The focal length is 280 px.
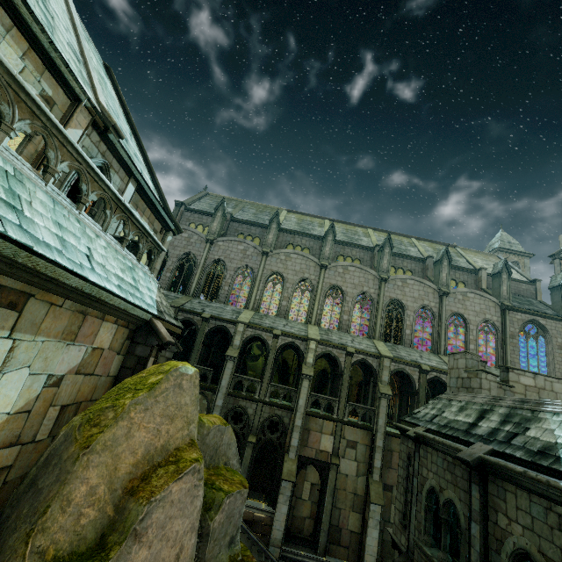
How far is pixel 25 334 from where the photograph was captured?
4.68 m

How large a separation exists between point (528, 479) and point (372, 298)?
2169 cm

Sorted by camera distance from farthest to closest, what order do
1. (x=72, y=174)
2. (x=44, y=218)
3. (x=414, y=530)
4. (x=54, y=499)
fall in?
(x=414, y=530) > (x=72, y=174) > (x=44, y=218) > (x=54, y=499)

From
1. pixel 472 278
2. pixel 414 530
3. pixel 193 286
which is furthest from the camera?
pixel 472 278

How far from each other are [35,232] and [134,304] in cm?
357

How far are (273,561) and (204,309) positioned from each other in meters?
17.5

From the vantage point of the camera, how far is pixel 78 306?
226 inches

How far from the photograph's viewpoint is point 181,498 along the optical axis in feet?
15.8

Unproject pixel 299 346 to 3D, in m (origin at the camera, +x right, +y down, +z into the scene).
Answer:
(1.56, 5.40, 23.19)

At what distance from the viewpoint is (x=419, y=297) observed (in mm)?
27734

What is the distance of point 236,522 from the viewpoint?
613cm

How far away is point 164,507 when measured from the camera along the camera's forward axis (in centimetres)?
452

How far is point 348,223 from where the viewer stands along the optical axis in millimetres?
39219

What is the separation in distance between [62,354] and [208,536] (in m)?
4.51

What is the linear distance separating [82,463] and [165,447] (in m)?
1.39

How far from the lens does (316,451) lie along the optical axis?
66.9 ft

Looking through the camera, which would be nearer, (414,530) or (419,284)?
(414,530)

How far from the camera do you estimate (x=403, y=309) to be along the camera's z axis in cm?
2745

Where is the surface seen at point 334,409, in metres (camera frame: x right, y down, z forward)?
(4.03, 9.76, 21.33)

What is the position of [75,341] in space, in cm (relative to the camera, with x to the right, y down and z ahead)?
(-429, 126, 588)

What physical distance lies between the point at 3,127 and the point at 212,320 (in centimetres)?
2004

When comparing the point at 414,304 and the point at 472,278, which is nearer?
the point at 414,304

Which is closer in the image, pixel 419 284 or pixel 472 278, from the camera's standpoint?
pixel 419 284
